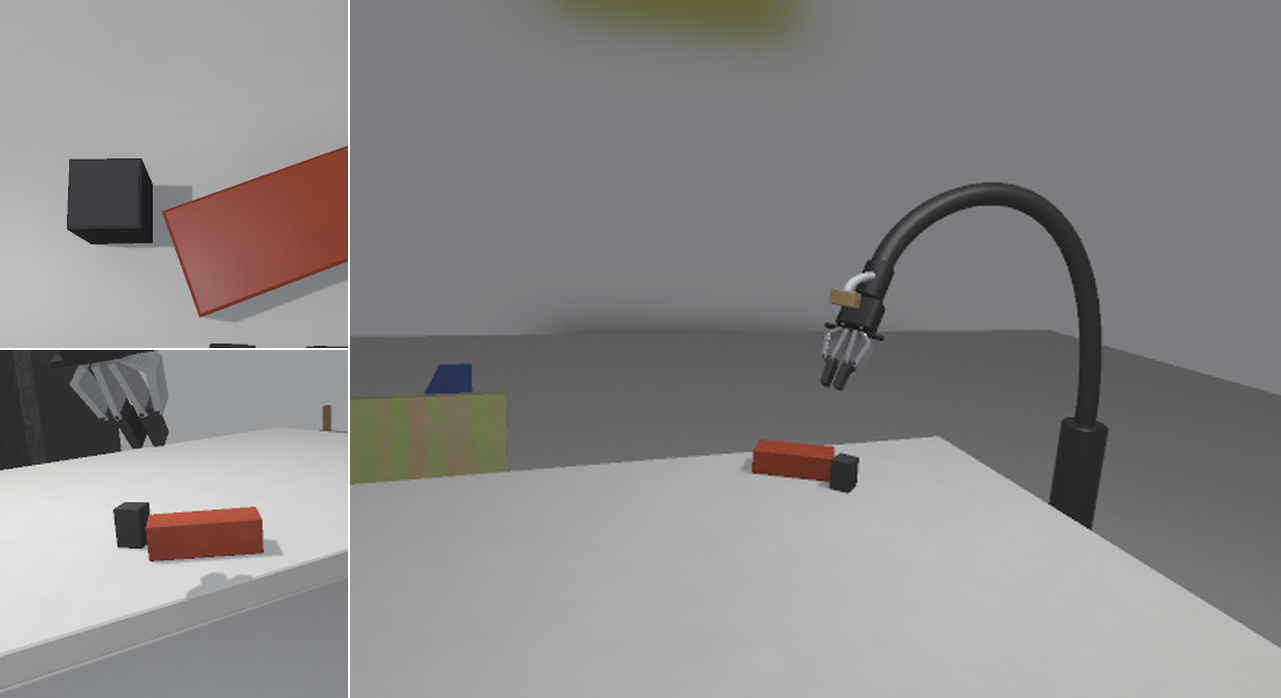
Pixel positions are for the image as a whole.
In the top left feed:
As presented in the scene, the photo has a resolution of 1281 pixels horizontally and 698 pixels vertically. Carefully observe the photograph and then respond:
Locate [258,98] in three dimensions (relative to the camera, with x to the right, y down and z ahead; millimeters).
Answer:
(48, -42, 282)

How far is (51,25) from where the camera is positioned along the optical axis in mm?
303

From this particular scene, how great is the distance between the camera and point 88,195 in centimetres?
22.3

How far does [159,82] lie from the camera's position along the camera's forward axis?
28.9 cm

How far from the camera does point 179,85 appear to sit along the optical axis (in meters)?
0.288

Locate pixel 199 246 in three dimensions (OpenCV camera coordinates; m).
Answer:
(0.011, 0.032, 0.222)

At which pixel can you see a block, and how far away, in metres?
(301, 220), 0.222 metres

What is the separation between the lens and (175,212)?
0.745 ft

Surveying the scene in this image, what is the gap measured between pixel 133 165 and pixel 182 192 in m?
0.052

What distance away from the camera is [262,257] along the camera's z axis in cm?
21.9

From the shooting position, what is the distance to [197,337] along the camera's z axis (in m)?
0.249

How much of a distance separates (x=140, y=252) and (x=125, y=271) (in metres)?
0.012

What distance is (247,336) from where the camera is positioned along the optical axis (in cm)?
24.7
